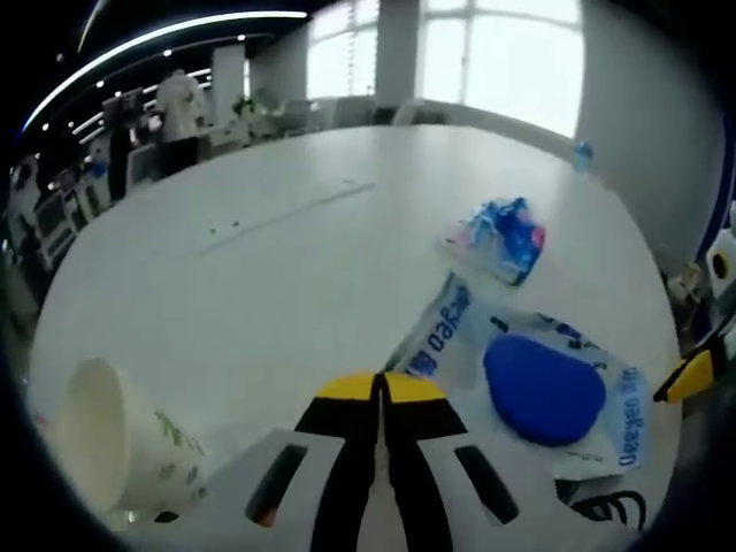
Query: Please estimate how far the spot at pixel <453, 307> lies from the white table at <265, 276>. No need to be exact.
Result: Just about 0.16 m.
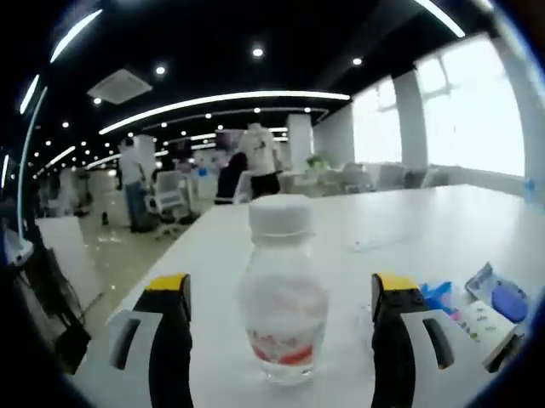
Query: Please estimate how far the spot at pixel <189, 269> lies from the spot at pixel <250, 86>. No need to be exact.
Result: Just about 4.03 m.
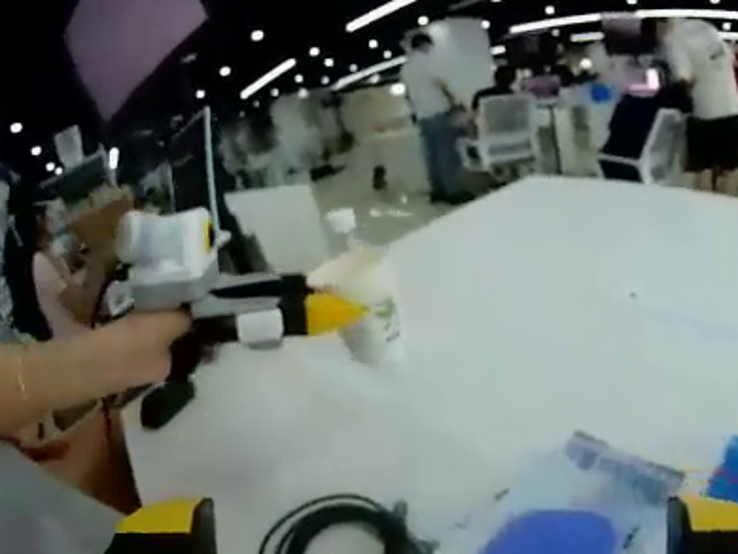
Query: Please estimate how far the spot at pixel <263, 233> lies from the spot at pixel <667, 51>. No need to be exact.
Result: Just about 2.50 m.
